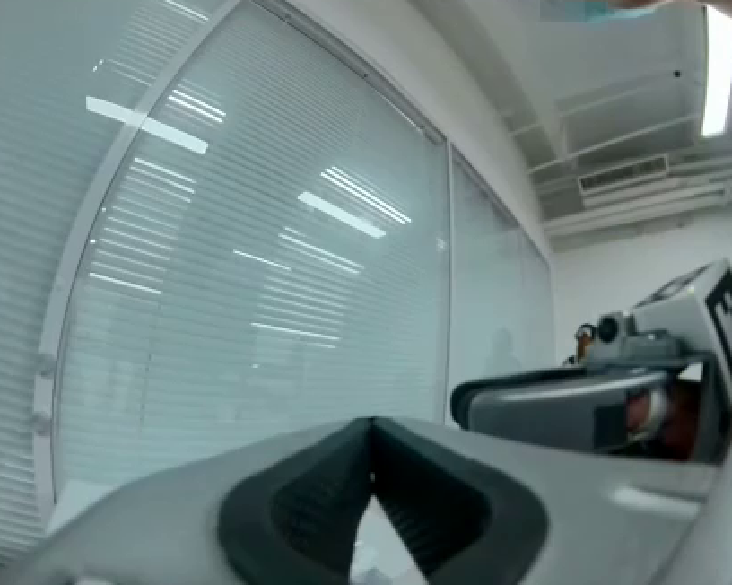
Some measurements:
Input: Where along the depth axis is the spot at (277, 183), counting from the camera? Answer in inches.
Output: 26.1
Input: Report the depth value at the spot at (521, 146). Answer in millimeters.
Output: 2622
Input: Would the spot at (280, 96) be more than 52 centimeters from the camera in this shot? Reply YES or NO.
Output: YES
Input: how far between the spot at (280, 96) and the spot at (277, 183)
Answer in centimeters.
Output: 30.9
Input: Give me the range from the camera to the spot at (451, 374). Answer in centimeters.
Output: 113.9
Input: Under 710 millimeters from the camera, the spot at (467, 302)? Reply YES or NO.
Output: NO
